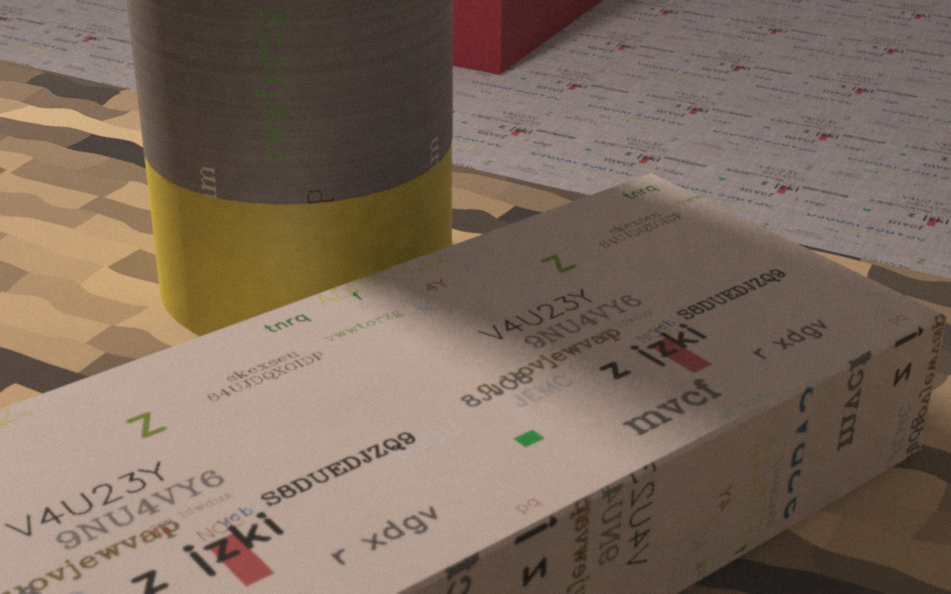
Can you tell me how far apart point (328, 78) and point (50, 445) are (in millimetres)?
104

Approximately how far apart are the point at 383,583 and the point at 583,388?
6.5cm

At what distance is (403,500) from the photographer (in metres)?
0.245

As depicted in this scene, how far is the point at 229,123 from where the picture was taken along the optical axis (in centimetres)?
32.2

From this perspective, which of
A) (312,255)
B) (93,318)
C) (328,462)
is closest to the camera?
(328,462)

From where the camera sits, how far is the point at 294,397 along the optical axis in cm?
27.1

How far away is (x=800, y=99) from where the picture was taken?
7.255ft

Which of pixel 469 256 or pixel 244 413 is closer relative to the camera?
pixel 244 413

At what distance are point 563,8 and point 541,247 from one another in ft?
7.124

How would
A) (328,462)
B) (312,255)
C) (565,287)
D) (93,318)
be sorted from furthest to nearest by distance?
(93,318) → (312,255) → (565,287) → (328,462)

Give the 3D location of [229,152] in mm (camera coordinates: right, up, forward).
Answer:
(-55, 32, 325)

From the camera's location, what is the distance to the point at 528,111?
2.161 metres

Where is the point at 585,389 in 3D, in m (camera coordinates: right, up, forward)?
(0.021, -0.017, 0.275)

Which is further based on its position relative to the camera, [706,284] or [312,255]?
[312,255]

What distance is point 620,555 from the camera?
0.259m

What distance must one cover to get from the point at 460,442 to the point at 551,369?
1.17 inches

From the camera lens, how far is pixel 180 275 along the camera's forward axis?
353mm

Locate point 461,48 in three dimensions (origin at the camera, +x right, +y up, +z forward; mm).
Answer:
(-22, 389, 2290)

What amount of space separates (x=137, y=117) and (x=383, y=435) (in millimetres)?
245

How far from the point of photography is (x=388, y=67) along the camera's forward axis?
323 mm

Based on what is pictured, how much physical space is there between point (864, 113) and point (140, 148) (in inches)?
73.14

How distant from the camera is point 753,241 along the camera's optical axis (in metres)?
0.327

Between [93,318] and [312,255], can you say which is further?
[93,318]
